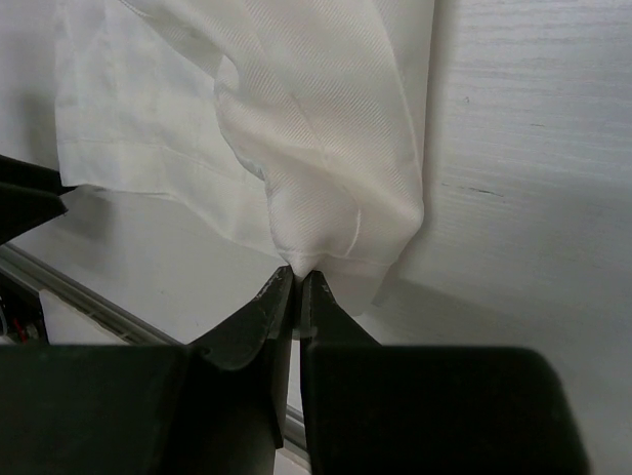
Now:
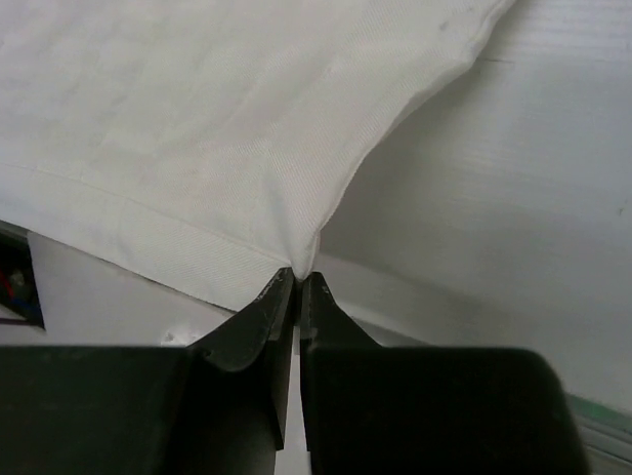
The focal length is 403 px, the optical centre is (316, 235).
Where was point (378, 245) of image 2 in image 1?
hidden
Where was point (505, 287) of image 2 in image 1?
hidden
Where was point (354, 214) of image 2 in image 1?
hidden
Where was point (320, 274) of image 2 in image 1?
on the gripper
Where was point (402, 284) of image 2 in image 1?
hidden
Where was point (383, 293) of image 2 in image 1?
hidden
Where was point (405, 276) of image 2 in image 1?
hidden
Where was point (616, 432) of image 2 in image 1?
out of view
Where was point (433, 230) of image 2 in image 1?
hidden
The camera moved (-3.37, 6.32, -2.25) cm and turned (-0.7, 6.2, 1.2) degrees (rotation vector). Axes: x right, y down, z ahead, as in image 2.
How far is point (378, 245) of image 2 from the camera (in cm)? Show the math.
In image 1: hidden, so can't triangulate
Depth ≈ 23.9 cm
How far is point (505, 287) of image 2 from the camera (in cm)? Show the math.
In image 1: hidden, so can't triangulate
Depth ≈ 21.1 cm
